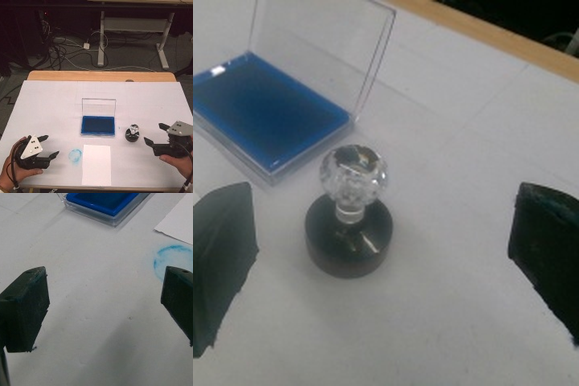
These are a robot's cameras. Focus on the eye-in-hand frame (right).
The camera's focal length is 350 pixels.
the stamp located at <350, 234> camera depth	20.1 cm.
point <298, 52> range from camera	30.7 cm.
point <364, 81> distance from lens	27.9 cm.
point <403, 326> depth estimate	19.7 cm.
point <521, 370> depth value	19.3 cm.
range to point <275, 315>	18.9 cm.
